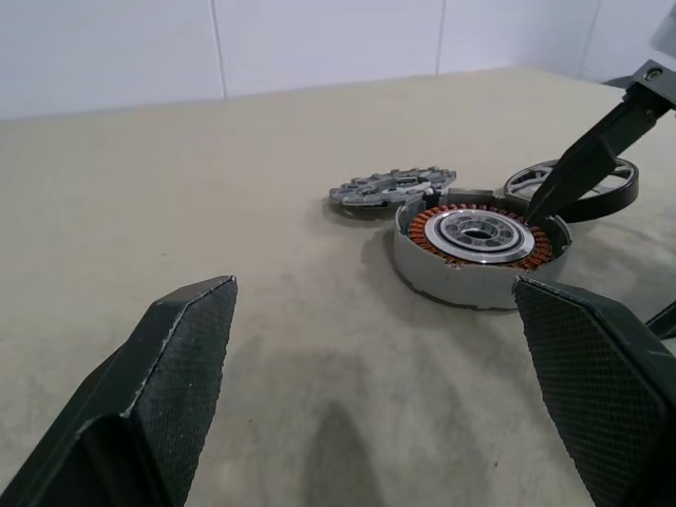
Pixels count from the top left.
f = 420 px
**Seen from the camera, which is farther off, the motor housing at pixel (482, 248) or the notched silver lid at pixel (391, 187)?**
The notched silver lid

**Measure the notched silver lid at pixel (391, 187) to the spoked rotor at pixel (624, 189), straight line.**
About 13.1 centimetres

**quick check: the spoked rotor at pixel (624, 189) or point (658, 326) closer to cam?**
Point (658, 326)

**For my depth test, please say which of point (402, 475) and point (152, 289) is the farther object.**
Point (152, 289)

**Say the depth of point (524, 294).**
About 9.8 centimetres

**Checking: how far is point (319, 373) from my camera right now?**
About 16.0 centimetres

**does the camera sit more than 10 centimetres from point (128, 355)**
No

